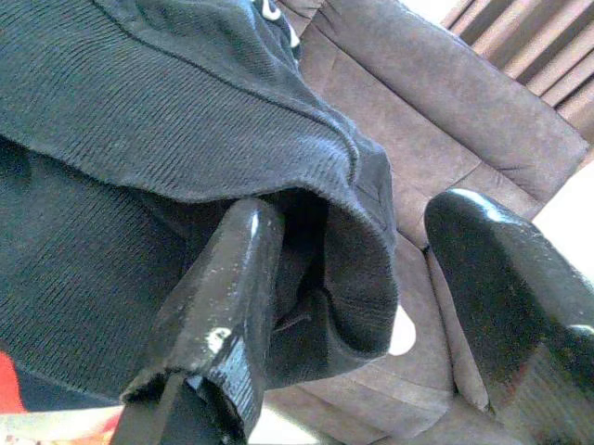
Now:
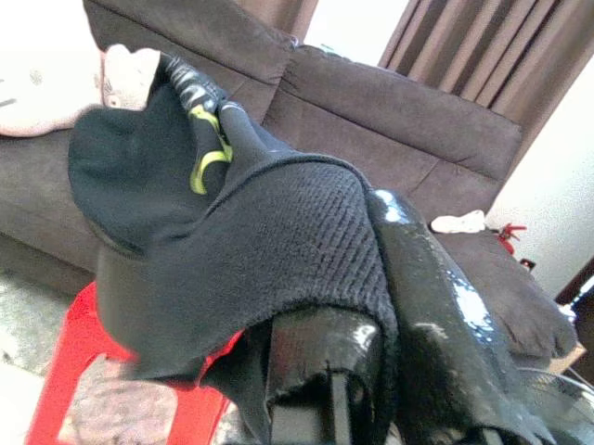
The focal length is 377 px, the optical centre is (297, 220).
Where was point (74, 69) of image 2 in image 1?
out of view
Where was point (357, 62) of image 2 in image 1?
[418, 14]
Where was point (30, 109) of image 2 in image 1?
out of view
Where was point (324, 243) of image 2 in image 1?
moved
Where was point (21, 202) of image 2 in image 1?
out of view
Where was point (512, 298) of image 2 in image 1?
hidden
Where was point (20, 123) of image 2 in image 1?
out of view
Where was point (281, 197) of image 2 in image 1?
moved
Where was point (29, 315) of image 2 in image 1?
out of view
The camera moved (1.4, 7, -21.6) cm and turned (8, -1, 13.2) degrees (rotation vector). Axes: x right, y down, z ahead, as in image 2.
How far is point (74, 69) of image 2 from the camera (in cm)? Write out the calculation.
Match in image 1: out of view, so can't triangulate
Depth by eye ≈ 90.6 cm
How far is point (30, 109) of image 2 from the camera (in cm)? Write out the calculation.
Match in image 1: out of view, so can't triangulate
Depth by eye ≈ 80.3 cm
